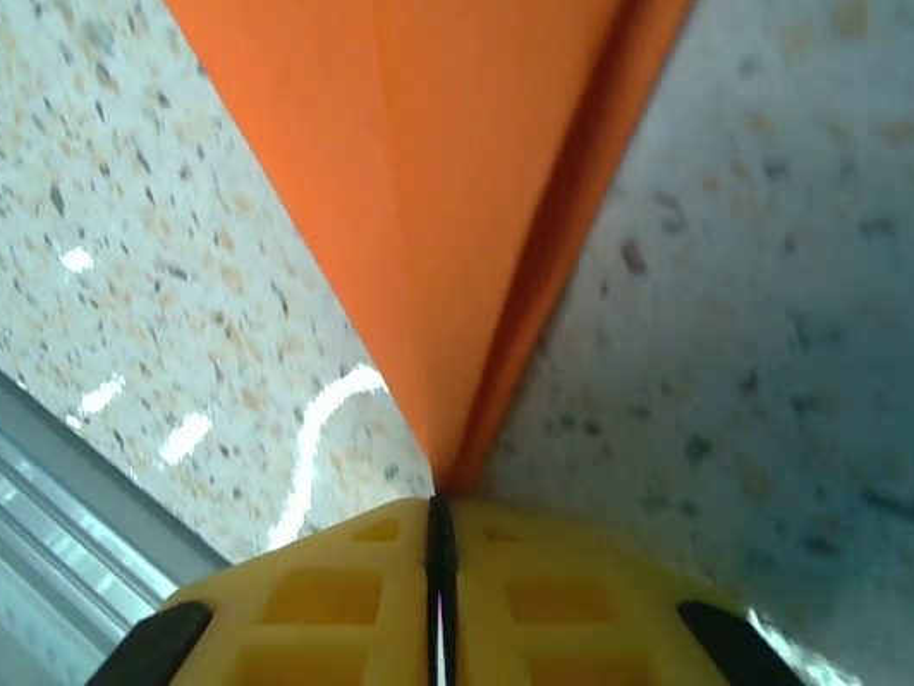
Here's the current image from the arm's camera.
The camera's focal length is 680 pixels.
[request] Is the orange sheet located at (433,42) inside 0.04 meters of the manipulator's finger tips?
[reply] nope
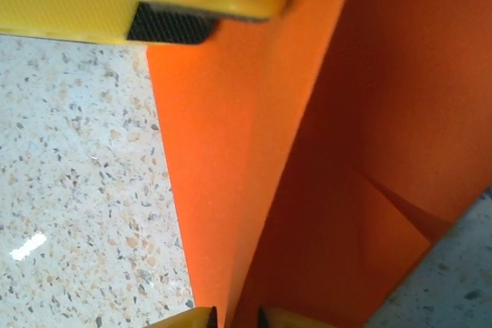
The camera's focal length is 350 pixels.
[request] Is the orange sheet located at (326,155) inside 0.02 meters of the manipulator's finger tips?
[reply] nope
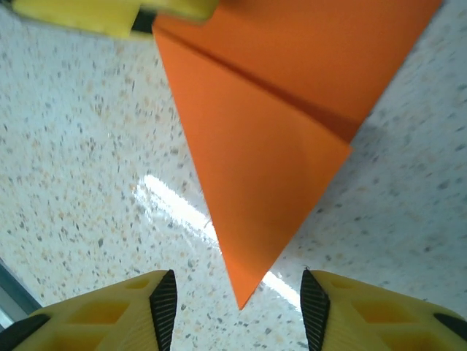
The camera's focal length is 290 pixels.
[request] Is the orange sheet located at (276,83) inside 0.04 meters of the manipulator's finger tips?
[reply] nope
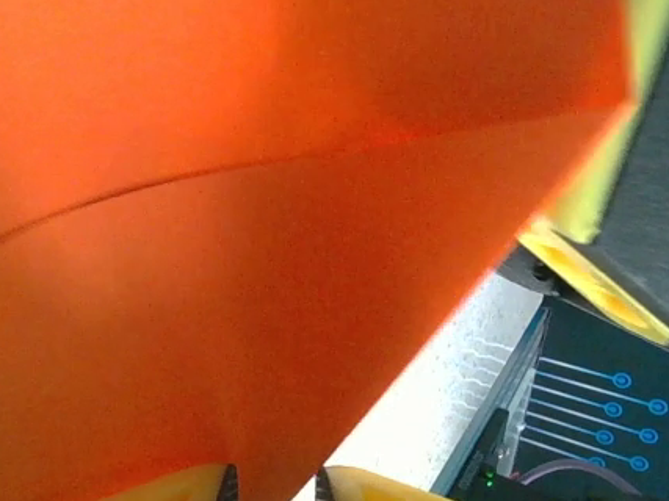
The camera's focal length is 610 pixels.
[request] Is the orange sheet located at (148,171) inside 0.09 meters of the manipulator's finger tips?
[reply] yep
